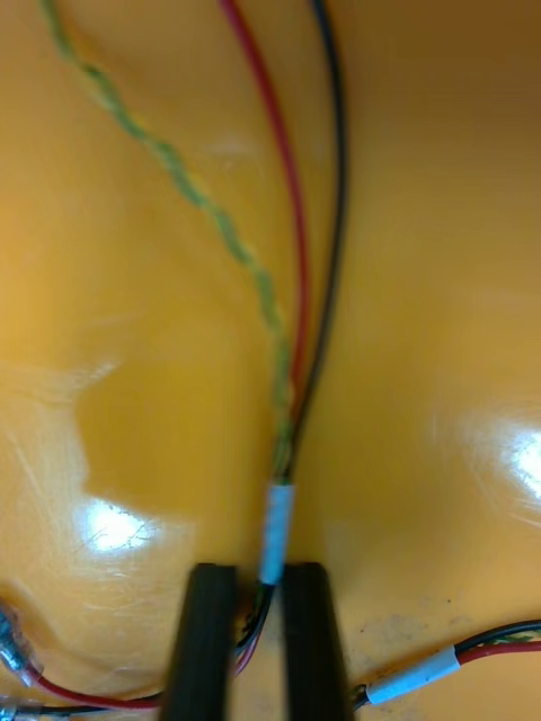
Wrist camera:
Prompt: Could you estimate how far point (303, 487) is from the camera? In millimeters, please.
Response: 88 mm

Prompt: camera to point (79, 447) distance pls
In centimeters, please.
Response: 8.5 cm

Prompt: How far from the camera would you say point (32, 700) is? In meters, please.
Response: 0.110 m

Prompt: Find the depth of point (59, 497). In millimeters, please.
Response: 89 mm

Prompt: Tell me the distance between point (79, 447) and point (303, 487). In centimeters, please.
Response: 4.4 cm

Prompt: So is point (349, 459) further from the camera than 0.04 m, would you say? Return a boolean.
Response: true

